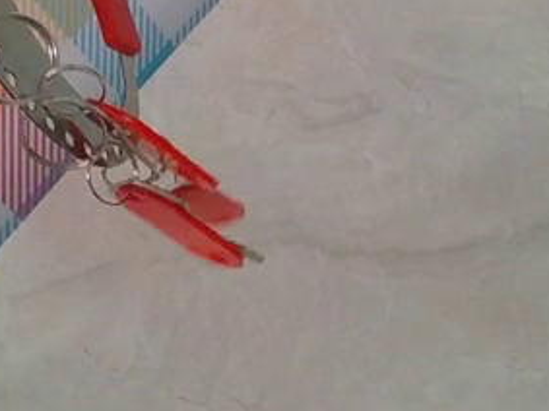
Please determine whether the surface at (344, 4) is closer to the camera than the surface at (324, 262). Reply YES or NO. NO
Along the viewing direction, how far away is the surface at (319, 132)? roughly 56.4 centimeters
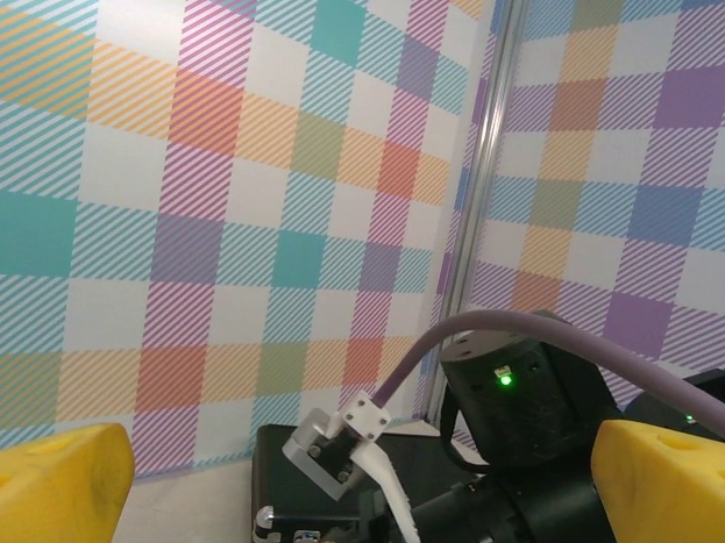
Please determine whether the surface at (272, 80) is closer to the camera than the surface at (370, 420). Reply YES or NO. NO
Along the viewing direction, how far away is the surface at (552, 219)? roughly 84.1 centimeters
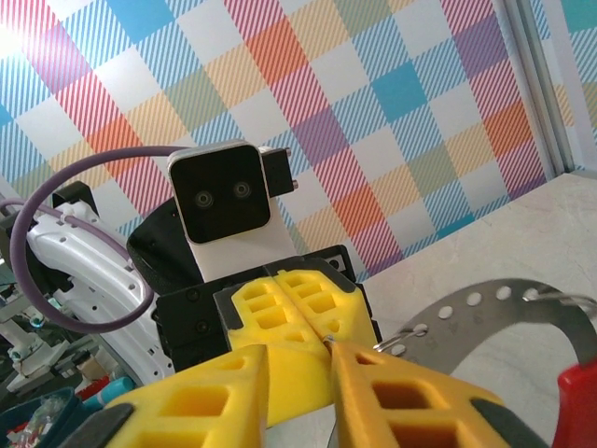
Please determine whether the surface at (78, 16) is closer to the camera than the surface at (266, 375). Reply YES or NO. NO
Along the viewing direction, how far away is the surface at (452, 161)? roughly 76.1 centimeters
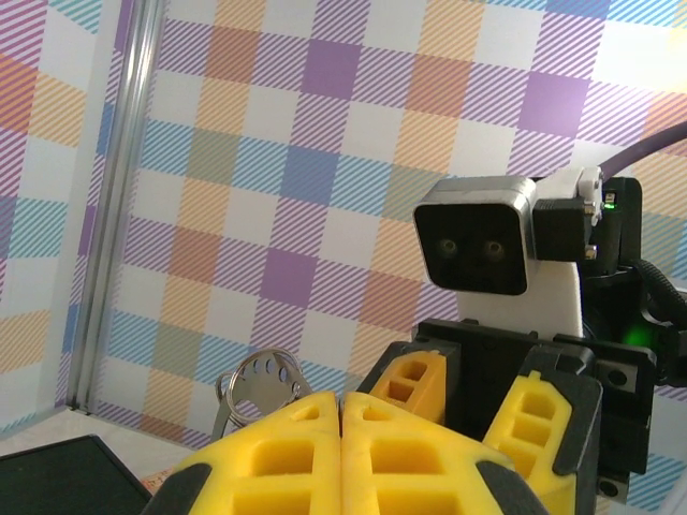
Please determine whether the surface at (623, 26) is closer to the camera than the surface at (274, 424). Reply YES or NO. NO
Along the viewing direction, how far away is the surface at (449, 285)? roughly 17.8 centimeters
